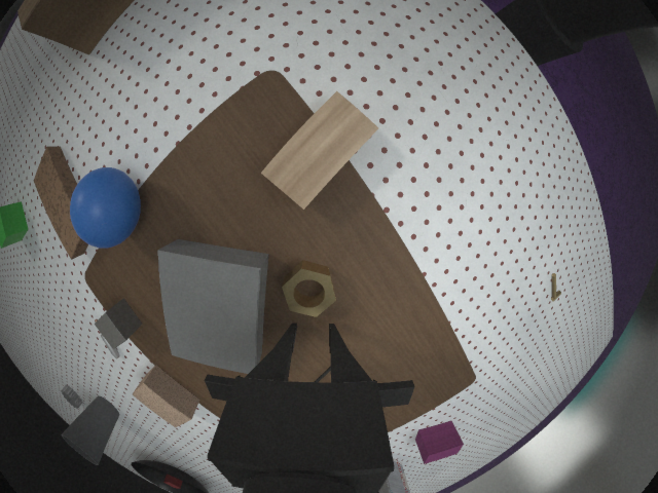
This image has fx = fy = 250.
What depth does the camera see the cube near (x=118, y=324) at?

0.151 metres.

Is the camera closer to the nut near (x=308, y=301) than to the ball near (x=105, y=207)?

No.

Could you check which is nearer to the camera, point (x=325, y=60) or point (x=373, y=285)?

Point (x=325, y=60).

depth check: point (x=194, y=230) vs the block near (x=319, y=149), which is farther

Point (x=194, y=230).

